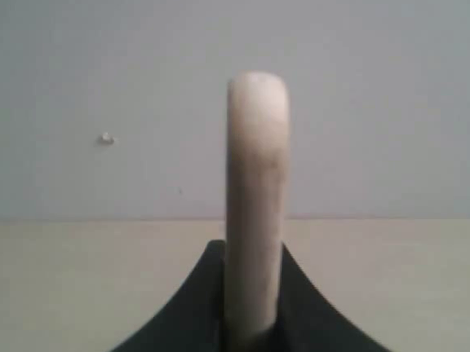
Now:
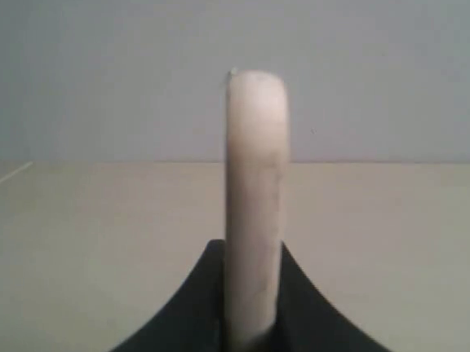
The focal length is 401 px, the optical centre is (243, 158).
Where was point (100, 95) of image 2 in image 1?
out of view
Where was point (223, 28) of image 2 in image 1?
[94, 97]
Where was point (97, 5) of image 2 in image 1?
out of view
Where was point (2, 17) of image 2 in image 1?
out of view
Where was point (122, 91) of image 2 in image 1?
out of view
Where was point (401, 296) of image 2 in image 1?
hidden
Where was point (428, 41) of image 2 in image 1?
hidden
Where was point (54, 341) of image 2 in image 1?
out of view
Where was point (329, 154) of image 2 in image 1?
[195, 213]
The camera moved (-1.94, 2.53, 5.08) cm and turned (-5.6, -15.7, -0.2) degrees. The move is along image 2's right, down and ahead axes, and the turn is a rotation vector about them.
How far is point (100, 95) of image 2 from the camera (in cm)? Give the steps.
Same point in image 1: out of view, so can't triangulate
Estimated depth ≈ 60.0 cm
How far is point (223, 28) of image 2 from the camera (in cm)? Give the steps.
Same point in image 1: (94, 97)
Lens distortion: small
With the camera's turn undone = (94, 97) rotated by (5.6, 15.7, 0.2) degrees = (209, 61)
Parallax in y = 61 - 28 = 33 px
Pixels from centre = 61 - 158 = -97 px
Depth = (focal length * move down - pixels from centre * move ahead) / parallax = (401 * 2.53 - (-97) * 5.08) / 33 = (1014.53 - (-492.76)) / 33 = 1507.29 / 33 = 45.7 cm
